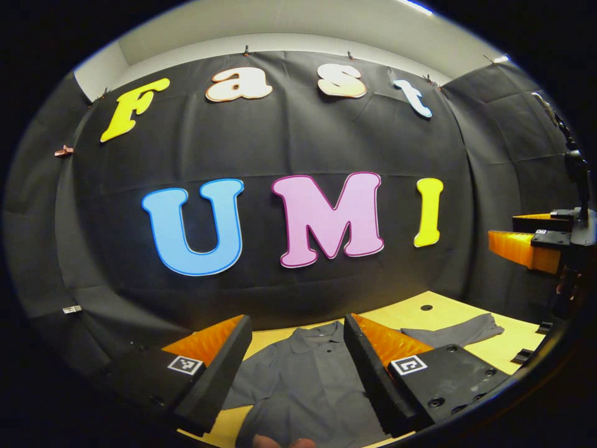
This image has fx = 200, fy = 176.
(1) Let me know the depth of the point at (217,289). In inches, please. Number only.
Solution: 23
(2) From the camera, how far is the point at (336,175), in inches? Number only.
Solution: 24
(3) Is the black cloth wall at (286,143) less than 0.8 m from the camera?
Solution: yep
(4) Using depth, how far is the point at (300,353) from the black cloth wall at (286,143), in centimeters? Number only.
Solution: 77
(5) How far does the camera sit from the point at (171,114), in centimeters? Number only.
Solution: 48
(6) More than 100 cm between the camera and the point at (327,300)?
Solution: nope
